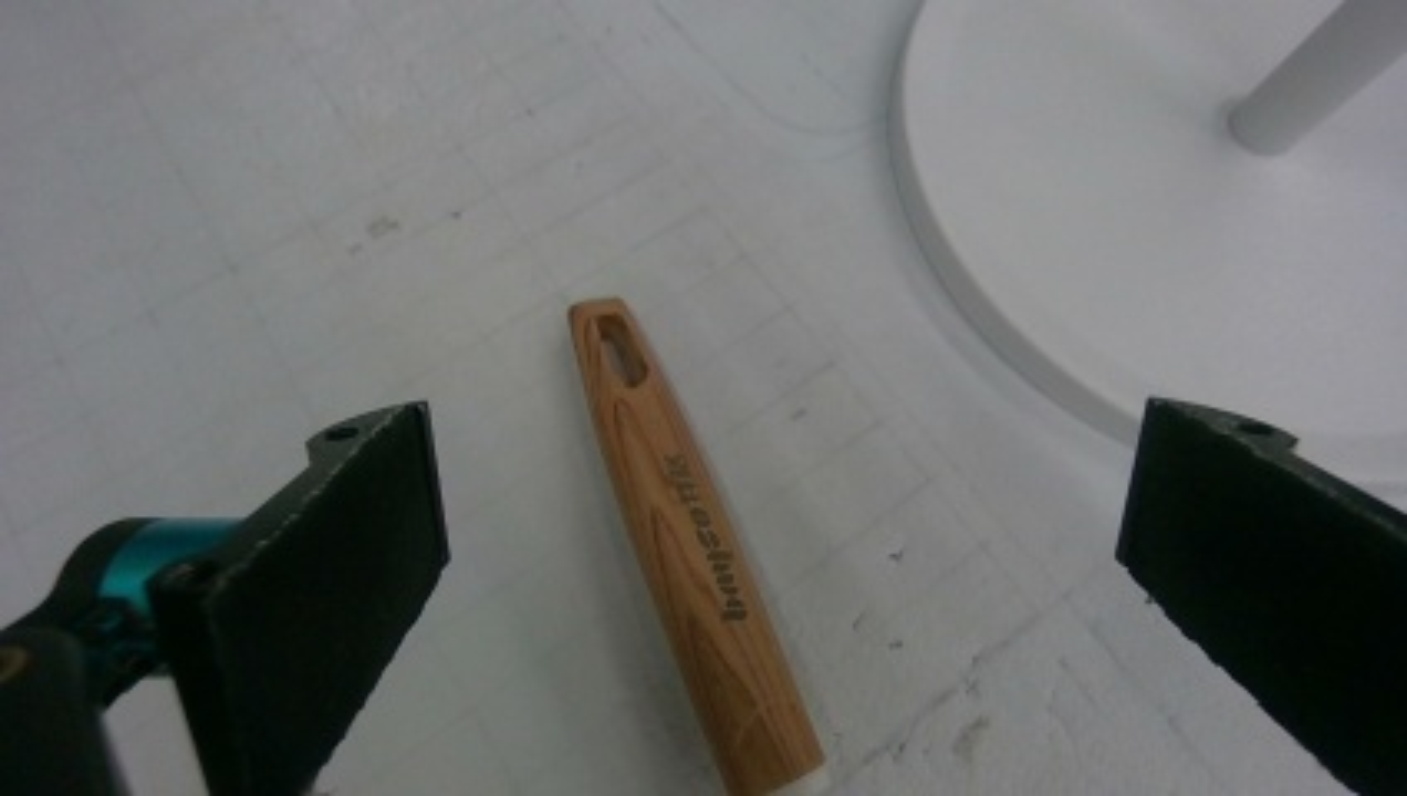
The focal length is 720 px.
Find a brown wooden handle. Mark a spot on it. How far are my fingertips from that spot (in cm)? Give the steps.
Where the fingertips would meet: at (759, 439), depth ≈ 11.2 cm
Brown wooden handle: at (748, 708), depth ≈ 13.9 cm
Ahead = object depth - fingertip depth = 13.9 - 11.2 = 2.7 cm
Right of the fingertips ≈ 0.0 cm
Down from the fingertips ≈ 5.4 cm
Straight-line distance = √(ahead² + right² + down²) = √(2.7² + 0.0² + 5.4²) = 6.0 cm
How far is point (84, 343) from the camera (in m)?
0.186
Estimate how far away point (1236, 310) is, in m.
0.174
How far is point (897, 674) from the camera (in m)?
0.159
